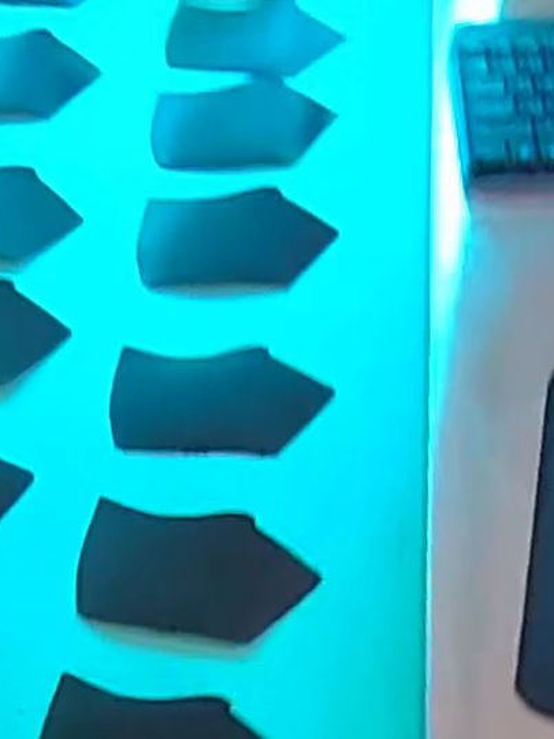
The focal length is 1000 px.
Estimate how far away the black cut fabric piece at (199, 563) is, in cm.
58.0
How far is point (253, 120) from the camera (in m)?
0.74
